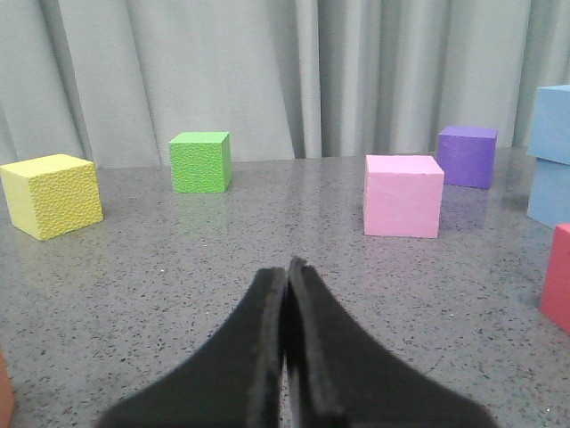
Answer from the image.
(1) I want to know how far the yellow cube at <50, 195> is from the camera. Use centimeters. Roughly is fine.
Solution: 39
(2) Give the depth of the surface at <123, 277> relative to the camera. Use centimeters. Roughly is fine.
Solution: 33
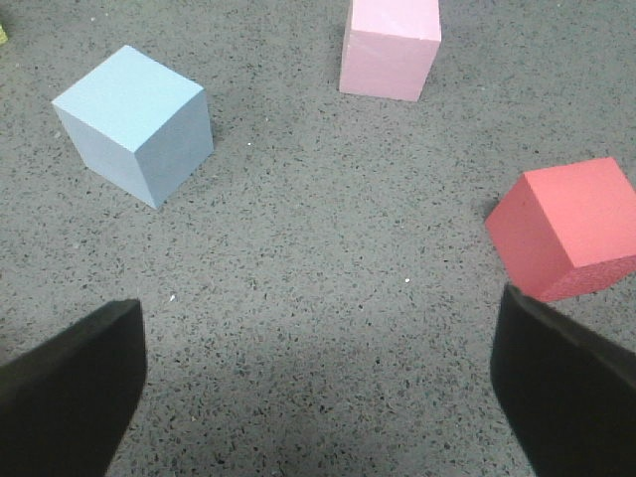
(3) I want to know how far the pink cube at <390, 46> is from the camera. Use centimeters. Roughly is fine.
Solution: 34
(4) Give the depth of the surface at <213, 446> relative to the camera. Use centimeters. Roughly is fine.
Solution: 25
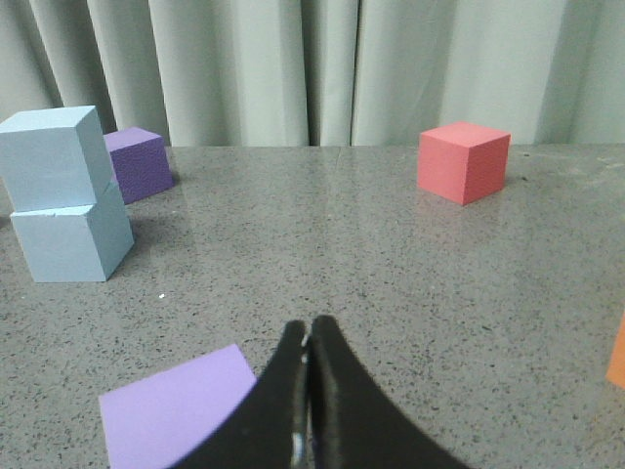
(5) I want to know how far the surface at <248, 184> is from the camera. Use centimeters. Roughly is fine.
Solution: 54
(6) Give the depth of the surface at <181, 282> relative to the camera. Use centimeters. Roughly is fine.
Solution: 38
